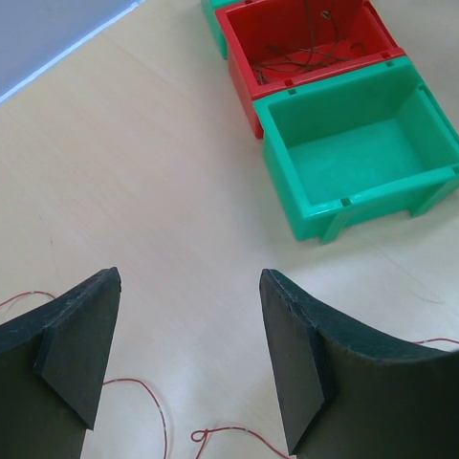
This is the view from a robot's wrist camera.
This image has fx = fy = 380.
The red bin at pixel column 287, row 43 is positioned to the gripper's right.
Counting only the direction the gripper points, the red bin is ahead of the jaw tips by 35 cm.
